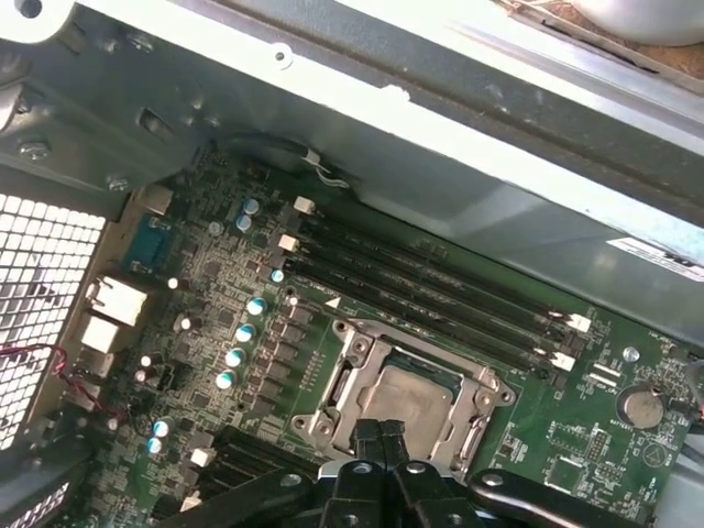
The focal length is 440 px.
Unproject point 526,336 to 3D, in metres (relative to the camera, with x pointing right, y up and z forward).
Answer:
(0.092, -0.035, 0.225)

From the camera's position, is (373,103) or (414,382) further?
(414,382)

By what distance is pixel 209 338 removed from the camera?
23.0 cm

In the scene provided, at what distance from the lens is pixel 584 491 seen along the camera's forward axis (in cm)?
22.7

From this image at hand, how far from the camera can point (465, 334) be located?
22.7cm

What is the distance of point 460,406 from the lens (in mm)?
221

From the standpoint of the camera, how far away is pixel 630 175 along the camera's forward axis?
3.16 inches

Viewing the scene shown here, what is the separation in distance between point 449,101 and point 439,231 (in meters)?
0.141

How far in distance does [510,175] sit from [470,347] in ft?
0.523

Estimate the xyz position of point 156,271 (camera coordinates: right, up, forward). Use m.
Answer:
(-0.101, -0.001, 0.228)

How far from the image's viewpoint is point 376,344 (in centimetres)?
22.2

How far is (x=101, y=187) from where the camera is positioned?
0.163 metres

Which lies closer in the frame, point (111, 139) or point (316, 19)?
point (316, 19)

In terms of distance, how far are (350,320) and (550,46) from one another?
0.649 ft

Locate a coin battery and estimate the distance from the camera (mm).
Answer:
(640, 406), 221 mm

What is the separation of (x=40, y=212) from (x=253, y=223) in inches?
3.82

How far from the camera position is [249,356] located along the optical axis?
230 millimetres

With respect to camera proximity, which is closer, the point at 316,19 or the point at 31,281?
the point at 316,19
